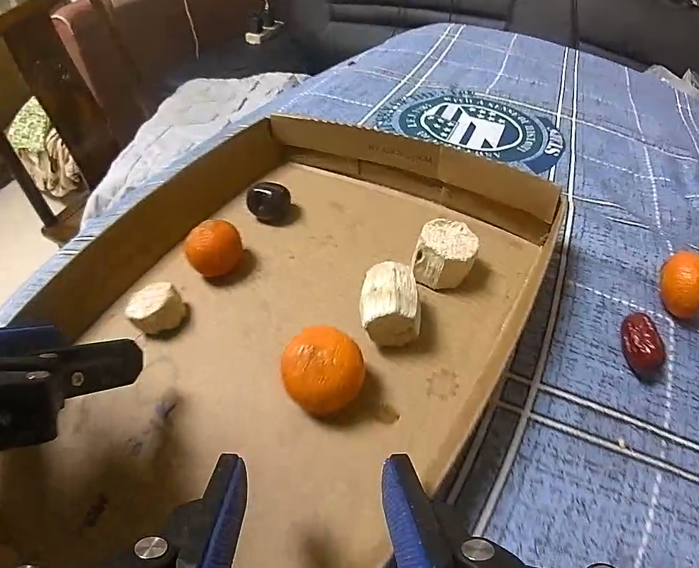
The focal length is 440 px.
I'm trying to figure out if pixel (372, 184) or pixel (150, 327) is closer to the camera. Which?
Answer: pixel (150, 327)
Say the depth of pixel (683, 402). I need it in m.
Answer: 0.155
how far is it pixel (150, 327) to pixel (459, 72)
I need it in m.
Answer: 0.388
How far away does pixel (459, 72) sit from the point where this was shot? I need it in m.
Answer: 0.410
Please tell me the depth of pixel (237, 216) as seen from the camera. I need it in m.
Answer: 0.259
